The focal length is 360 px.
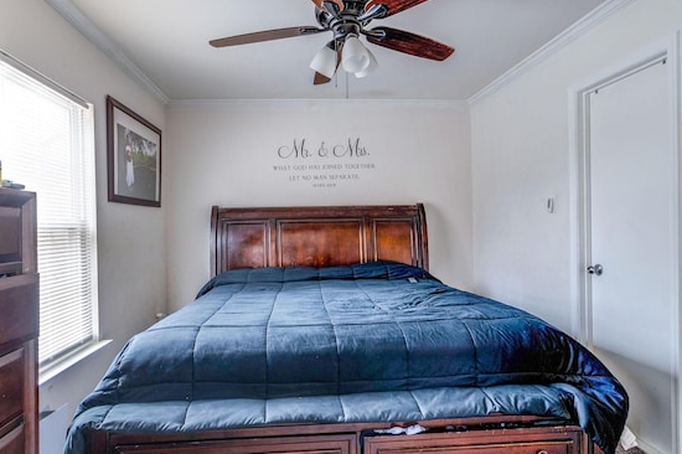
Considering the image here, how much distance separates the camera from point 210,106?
3634 mm

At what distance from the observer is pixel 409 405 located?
1.55 metres

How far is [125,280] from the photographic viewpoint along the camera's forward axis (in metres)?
2.67

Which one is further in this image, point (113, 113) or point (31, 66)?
point (113, 113)

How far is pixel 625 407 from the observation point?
161cm

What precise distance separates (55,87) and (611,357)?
371 centimetres

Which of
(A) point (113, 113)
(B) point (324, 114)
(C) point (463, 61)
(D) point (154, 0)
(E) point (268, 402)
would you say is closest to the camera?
(E) point (268, 402)

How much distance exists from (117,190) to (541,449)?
2.95 meters

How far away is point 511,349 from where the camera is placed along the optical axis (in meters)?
1.72

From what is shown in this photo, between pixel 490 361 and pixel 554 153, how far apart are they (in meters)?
1.82

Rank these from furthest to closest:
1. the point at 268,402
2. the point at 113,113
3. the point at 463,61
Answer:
1. the point at 463,61
2. the point at 113,113
3. the point at 268,402

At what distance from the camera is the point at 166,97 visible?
348 cm

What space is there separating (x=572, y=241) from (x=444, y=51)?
5.12 ft

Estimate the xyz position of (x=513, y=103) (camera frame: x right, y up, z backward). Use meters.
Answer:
(1.52, 1.09, -3.26)

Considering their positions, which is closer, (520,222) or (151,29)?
(151,29)

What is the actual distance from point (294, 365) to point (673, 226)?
6.66 ft

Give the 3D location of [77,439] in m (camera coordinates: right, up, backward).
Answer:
(-1.02, -0.82, -1.32)

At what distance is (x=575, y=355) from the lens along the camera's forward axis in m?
1.78

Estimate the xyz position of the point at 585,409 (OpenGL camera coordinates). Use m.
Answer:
(1.02, -0.77, -1.56)

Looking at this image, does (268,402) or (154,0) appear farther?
(154,0)

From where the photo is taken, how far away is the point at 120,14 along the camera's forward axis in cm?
211

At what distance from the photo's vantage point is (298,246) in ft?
11.6

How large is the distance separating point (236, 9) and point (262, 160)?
169 centimetres
